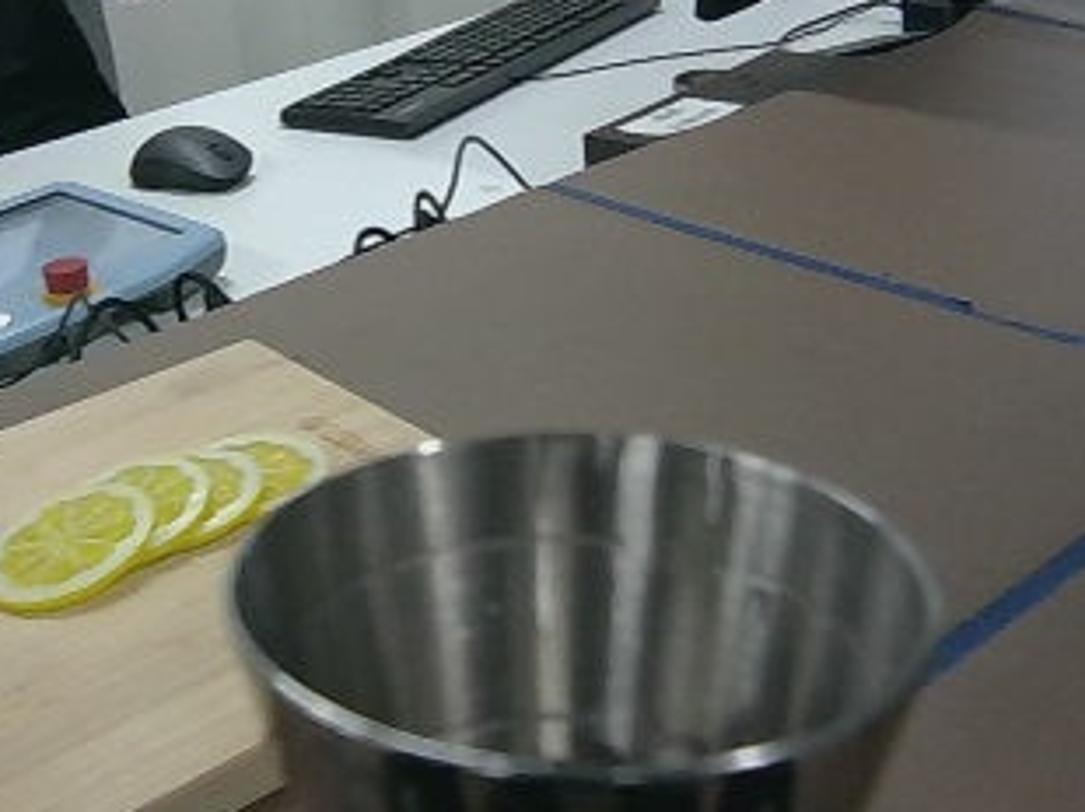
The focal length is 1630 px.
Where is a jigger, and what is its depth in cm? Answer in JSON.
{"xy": [589, 684], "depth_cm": 13.5}
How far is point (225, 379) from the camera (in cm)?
65.4
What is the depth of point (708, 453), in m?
0.134
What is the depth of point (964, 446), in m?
0.573
